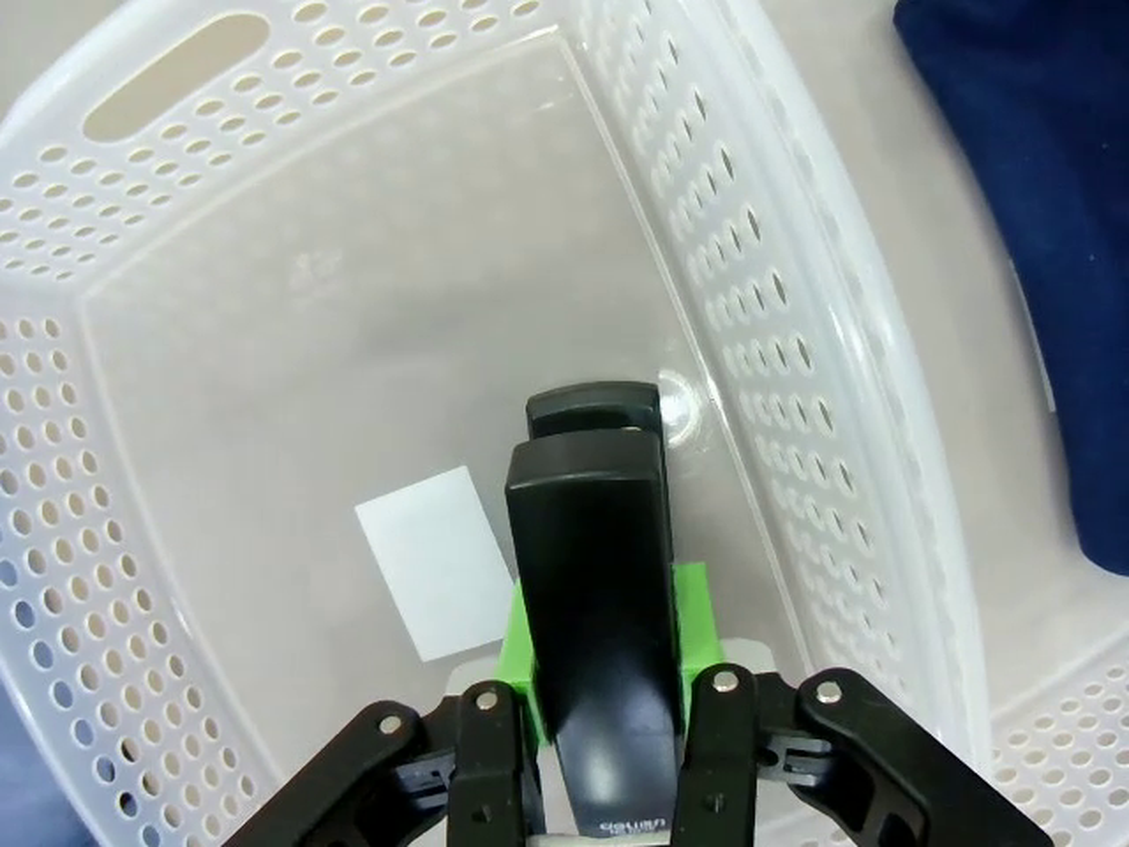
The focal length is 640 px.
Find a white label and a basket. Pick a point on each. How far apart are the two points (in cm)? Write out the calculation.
White label: pixel (433, 542), depth ≈ 17.5 cm
Basket: pixel (295, 281), depth ≈ 16.9 cm
Gap across the image ≈ 8.4 cm
Depth gap = 17.5 - 16.9 = 0.6 cm
Total distance = √(gap across the image² + depth gap²) = √(8.4² + 0.6²) = 8.4 cm
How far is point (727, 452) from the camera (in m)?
0.170
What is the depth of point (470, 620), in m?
0.177
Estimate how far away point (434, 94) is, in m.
0.162
